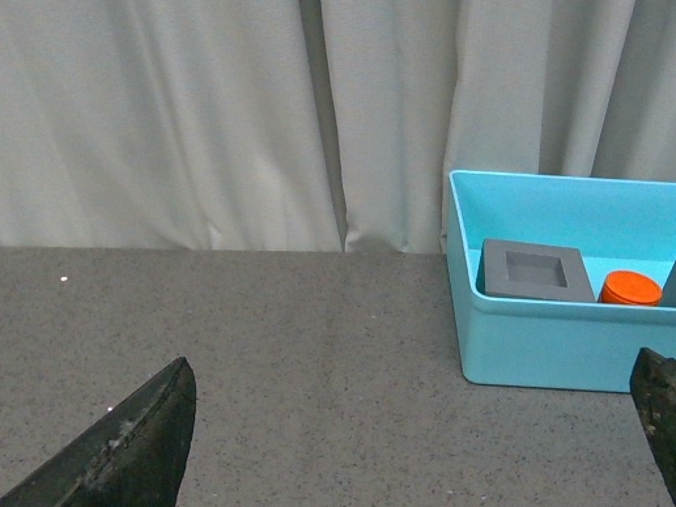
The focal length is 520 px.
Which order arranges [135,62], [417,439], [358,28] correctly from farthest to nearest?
[135,62] > [358,28] > [417,439]

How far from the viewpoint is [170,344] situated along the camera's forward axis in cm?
49.8

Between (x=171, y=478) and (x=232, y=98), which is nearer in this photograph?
(x=171, y=478)

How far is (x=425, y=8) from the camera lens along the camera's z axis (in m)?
0.508

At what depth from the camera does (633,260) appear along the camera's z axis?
622 millimetres

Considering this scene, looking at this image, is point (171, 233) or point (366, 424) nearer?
point (366, 424)

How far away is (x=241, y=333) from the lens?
0.511m

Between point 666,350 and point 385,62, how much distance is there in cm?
35.7

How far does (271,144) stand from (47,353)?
0.302 metres

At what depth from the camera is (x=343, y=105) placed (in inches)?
20.43

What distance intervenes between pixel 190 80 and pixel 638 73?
1.533 feet

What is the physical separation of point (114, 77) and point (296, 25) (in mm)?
193

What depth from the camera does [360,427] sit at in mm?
413

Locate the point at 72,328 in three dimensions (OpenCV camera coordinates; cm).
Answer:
(-26.0, 7.4, 51.6)

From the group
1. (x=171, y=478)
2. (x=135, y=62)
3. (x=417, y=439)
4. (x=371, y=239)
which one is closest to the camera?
(x=171, y=478)

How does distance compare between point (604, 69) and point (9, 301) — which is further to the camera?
point (9, 301)

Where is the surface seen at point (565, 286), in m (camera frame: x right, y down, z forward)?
(0.193, 0.028, 0.433)

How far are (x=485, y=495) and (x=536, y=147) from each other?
14.76 inches

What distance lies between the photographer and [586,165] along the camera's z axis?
57.8cm

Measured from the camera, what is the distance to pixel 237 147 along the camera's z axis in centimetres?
58.1

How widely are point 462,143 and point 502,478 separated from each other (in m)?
0.345

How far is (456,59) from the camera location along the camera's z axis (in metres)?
0.518

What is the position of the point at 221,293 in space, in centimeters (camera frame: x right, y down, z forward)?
(-12.5, 4.3, 56.8)
